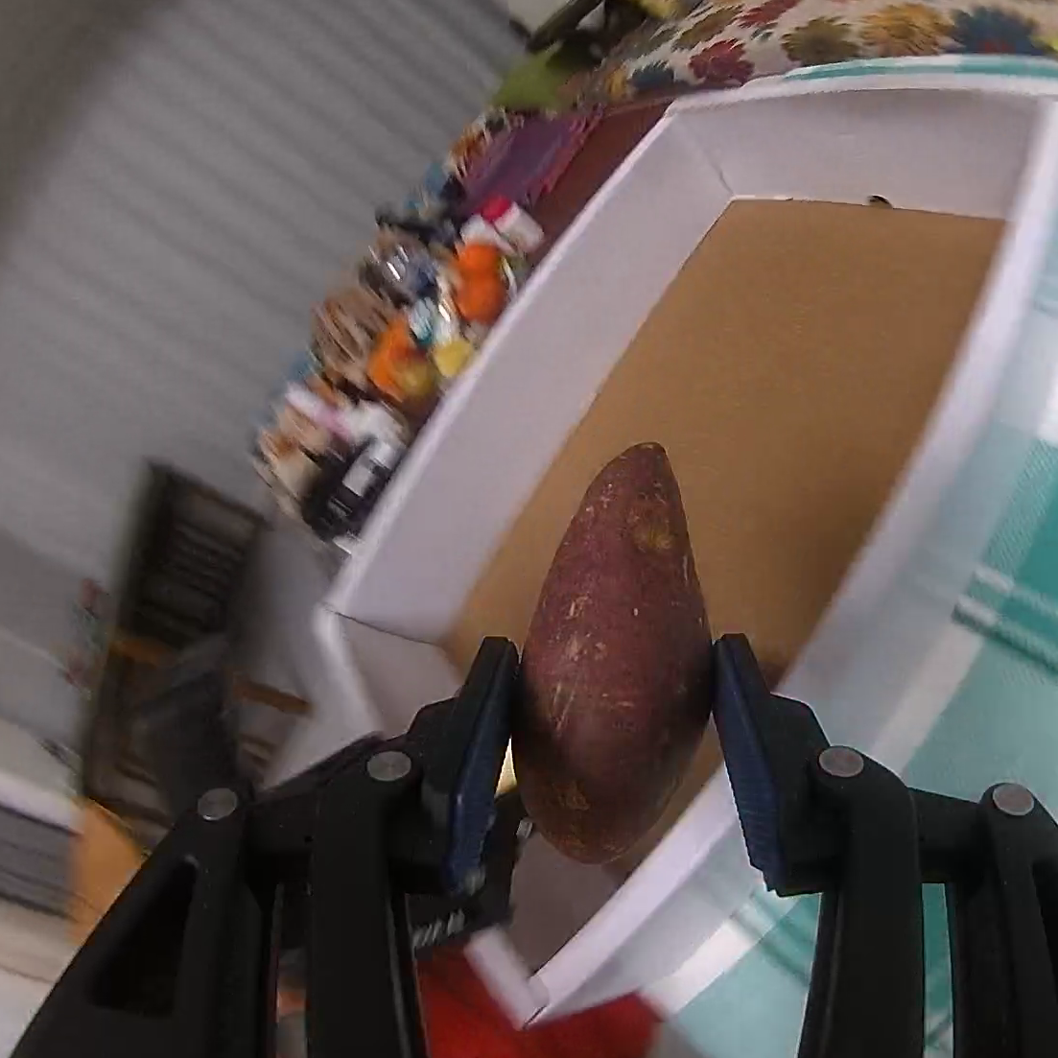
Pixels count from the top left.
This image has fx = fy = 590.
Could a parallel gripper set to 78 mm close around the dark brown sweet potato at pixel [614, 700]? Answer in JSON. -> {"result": true}
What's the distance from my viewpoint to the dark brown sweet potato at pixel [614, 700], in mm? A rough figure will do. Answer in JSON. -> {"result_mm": 100}
